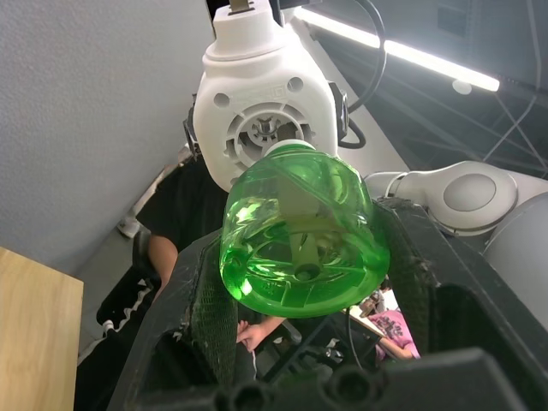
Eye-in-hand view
[request] What does the translucent green plastic bottle measure across?
[reply] 4.1 cm
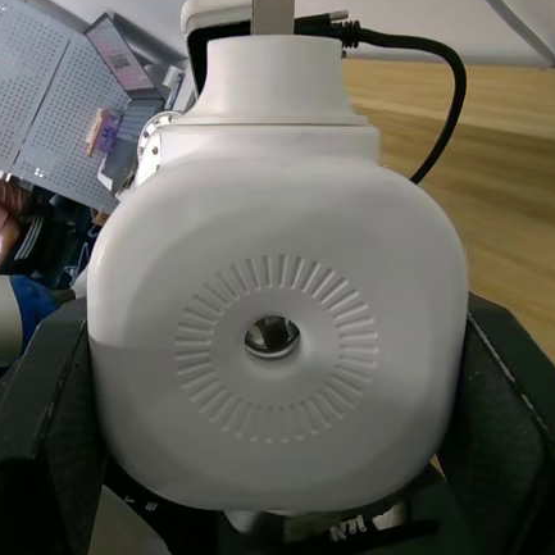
[request] What does the smooth white plastic heater at (277, 315) measure across?
[reply] 5.5 cm
